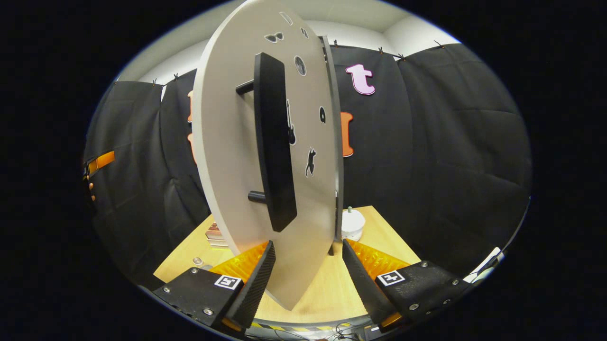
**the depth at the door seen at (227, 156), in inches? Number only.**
4.2

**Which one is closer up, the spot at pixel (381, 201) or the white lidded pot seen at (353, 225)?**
white lidded pot seen at (353, 225)

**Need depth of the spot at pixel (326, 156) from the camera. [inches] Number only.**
13.1

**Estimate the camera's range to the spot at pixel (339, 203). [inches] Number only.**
17.9

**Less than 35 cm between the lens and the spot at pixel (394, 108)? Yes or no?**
no

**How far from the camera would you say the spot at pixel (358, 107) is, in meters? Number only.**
0.851

